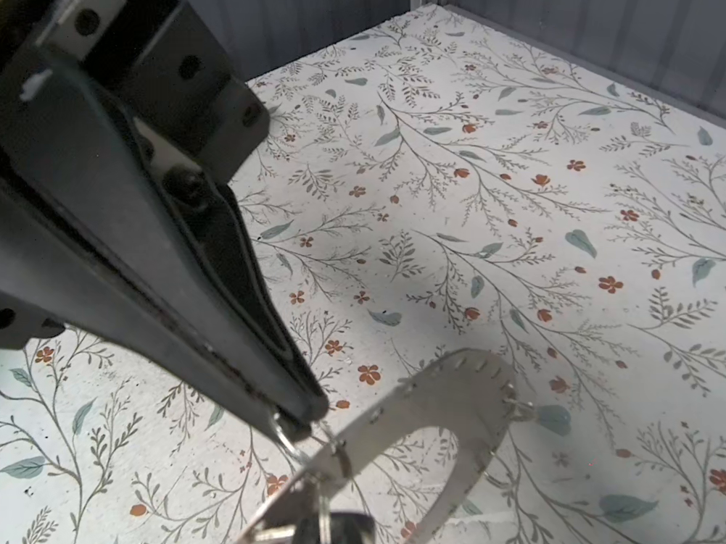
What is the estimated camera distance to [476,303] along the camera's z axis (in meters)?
0.395

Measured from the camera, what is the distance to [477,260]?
42.3 centimetres

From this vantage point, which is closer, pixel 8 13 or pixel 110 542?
pixel 8 13

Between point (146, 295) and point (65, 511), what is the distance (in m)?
0.298

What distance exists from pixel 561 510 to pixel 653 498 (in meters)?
0.053

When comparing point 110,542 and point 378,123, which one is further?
point 378,123

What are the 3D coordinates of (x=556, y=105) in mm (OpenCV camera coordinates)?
(212, -174, 559)

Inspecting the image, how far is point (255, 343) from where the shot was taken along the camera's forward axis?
9.7 centimetres

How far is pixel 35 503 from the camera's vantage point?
31.5cm

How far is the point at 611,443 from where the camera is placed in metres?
0.317

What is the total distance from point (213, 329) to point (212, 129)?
0.228 ft

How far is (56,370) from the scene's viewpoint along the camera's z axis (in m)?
0.382

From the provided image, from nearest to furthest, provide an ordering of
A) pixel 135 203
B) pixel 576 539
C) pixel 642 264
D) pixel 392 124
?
pixel 135 203 → pixel 576 539 → pixel 642 264 → pixel 392 124

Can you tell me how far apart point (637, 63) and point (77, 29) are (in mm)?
652

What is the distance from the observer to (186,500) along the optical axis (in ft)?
1.017

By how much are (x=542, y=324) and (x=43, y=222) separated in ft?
1.141

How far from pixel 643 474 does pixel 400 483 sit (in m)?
0.144

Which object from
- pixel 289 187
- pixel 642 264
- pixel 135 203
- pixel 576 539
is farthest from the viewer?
pixel 289 187

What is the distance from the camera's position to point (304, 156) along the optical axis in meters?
0.541

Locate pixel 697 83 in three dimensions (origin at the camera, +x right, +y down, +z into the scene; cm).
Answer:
(36.0, -19.2, 55.7)

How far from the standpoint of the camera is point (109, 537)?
0.977ft

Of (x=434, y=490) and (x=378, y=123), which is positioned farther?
(x=378, y=123)

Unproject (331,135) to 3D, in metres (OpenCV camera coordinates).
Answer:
(-0.040, -0.147, 0.561)
